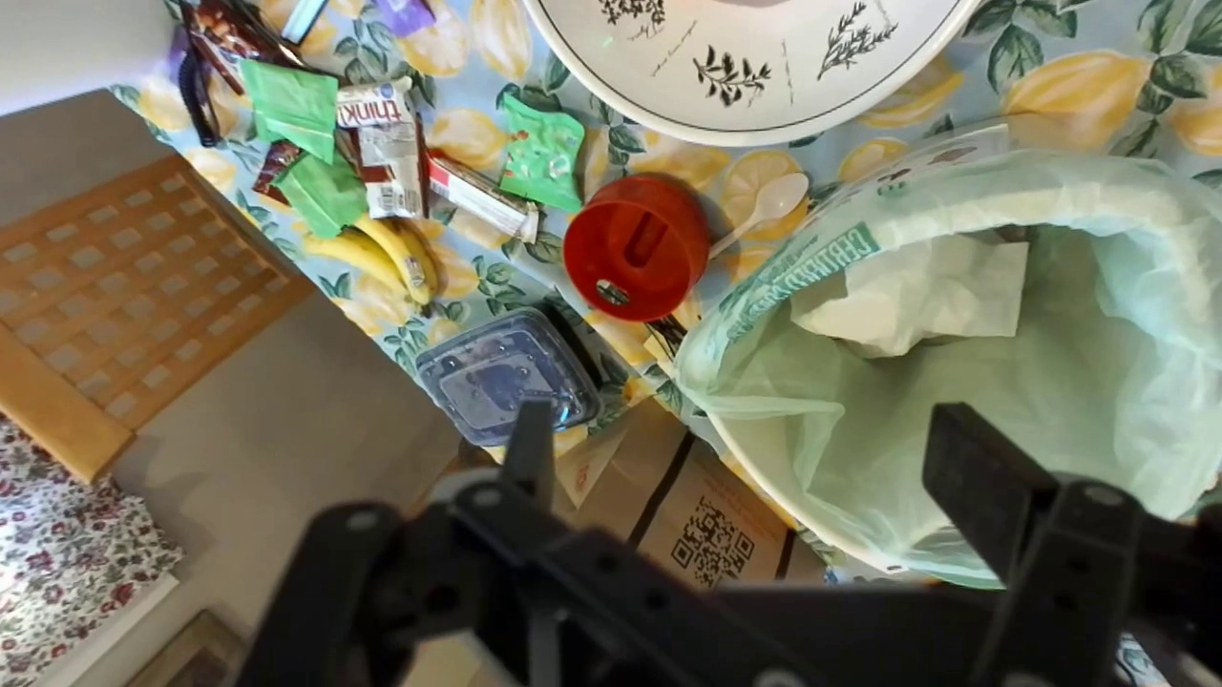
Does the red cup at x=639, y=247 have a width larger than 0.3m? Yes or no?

no

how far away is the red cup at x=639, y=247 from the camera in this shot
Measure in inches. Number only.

26.4

